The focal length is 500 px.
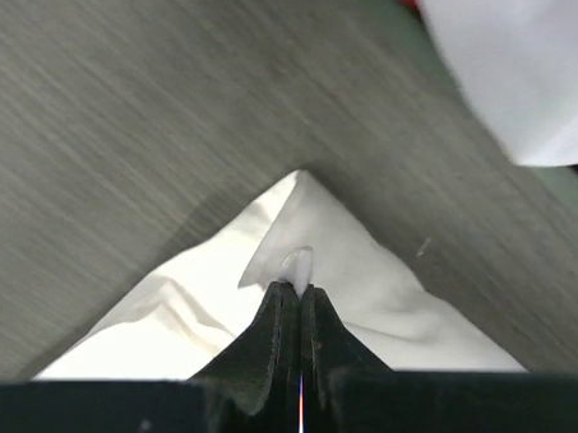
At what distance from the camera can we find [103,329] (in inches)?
9.51

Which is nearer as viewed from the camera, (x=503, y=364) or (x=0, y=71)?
(x=0, y=71)

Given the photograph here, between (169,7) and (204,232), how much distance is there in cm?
9.3

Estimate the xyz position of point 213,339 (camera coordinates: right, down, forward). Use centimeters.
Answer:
(-3.4, 5.6, 22.9)

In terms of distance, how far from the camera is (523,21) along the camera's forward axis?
0.09 metres

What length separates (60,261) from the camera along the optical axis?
23.7 centimetres

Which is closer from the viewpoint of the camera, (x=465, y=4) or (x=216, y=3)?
(x=465, y=4)

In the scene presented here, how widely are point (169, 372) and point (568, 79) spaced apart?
21.3 centimetres

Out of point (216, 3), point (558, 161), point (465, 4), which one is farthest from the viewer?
point (216, 3)

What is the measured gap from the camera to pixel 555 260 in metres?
0.23

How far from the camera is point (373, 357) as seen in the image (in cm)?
8.6

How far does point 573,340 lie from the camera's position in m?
0.25

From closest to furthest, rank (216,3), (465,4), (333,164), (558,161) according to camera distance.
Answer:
(465,4), (558,161), (216,3), (333,164)

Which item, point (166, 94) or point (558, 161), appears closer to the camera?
point (558, 161)

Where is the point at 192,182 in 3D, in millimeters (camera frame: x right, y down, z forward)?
(-41, -14, 217)

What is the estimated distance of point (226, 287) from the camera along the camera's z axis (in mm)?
219

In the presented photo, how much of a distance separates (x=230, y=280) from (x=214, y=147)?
0.06m

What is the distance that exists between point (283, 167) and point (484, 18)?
12.8 centimetres

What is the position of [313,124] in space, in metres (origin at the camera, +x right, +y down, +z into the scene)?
(0.010, -0.037, 0.205)

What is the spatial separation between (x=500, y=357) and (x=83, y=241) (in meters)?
0.21

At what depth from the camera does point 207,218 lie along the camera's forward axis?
224mm

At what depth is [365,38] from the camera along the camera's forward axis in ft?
0.62

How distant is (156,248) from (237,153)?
6.1cm
